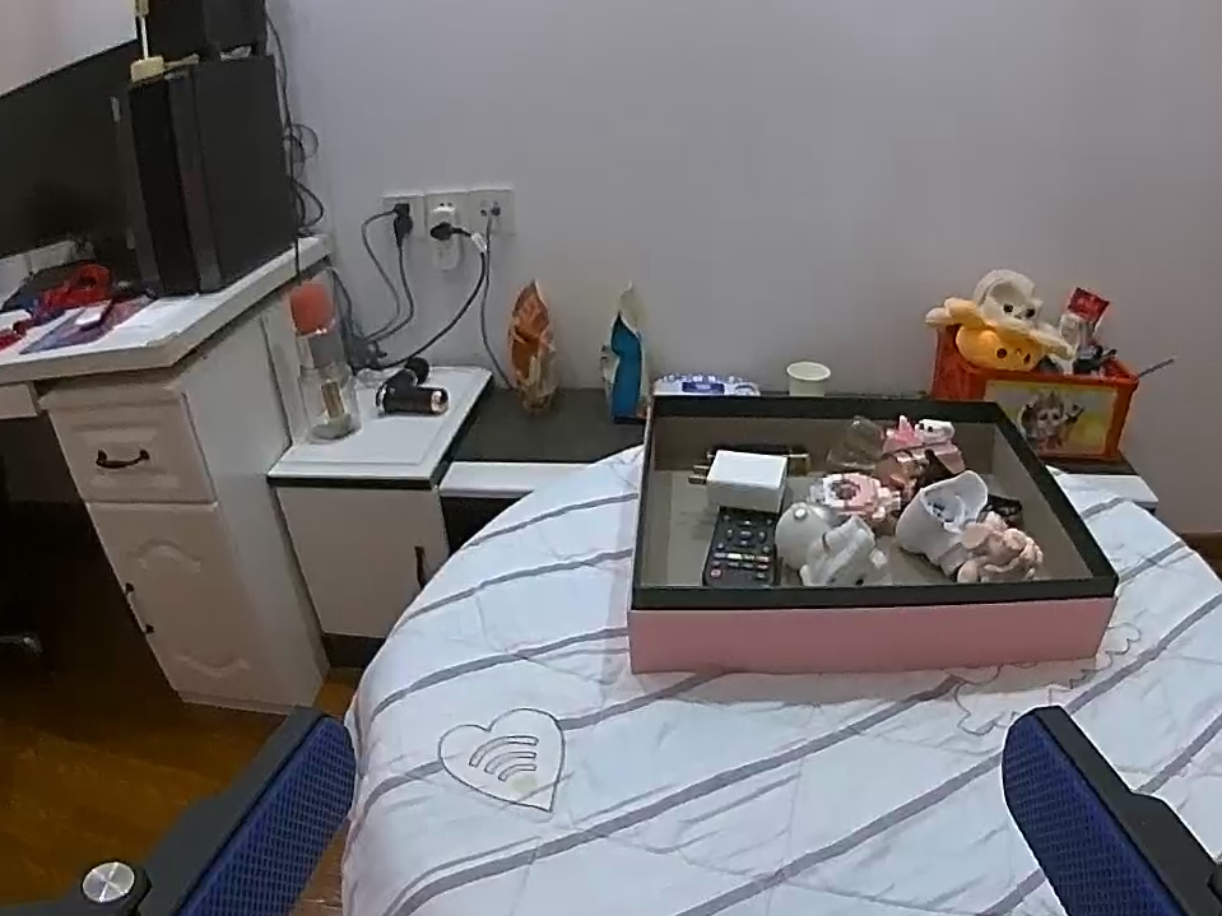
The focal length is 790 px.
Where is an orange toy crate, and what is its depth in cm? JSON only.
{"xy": [1042, 400], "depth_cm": 119.5}
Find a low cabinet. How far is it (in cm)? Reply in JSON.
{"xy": [386, 464], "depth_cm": 117.2}
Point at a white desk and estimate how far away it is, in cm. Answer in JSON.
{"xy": [93, 362], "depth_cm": 89.1}
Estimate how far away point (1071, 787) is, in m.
0.087
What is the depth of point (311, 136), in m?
1.246
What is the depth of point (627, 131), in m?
1.240
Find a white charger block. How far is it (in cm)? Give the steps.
Pixel: (749, 480)
Endpoints: (705, 477), (786, 484)
Size in pixels = √((786 - 705)² + (484 - 477)²) = 81 px
Physical size ≈ 5.4 cm
Distance from the camera = focal length × physical size / size in pixels = 790 × 5.4 / 81 = 52.7 cm
